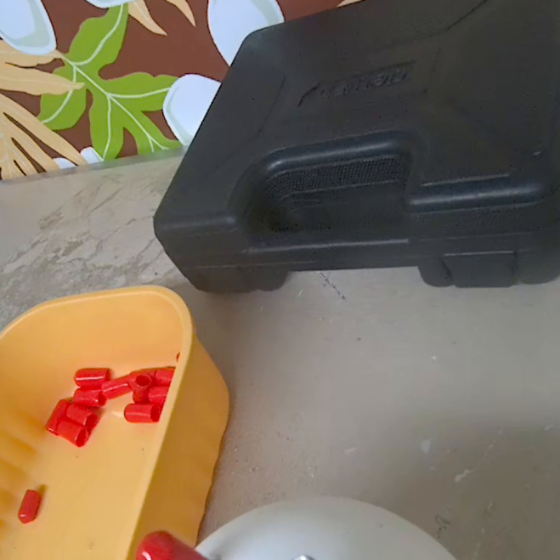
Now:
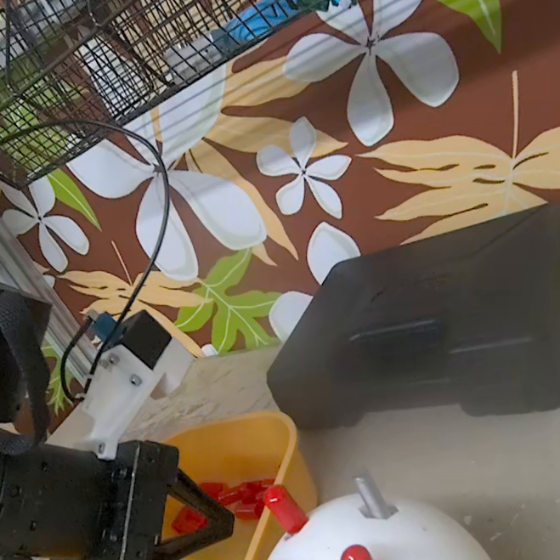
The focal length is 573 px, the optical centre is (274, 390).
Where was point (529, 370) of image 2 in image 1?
[519, 230]
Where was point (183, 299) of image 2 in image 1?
[42, 83]
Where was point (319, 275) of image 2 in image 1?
[227, 51]
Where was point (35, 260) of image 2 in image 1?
out of view
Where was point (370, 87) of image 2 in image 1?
out of view
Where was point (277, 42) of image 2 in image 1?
out of view
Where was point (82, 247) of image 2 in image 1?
out of view
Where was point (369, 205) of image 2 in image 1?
out of view
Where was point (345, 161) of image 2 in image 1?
out of view
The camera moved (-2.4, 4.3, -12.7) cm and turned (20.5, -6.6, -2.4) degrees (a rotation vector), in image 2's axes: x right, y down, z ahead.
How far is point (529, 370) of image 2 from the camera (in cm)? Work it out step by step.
In image 1: (519, 230)
Lens distortion: small, but non-square pixels can throw off triangulation
Estimated depth ≈ 37.5 cm
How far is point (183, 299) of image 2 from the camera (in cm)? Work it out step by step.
In image 1: (42, 83)
Lens distortion: small, but non-square pixels can throw off triangulation
Estimated depth ≈ 75.9 cm
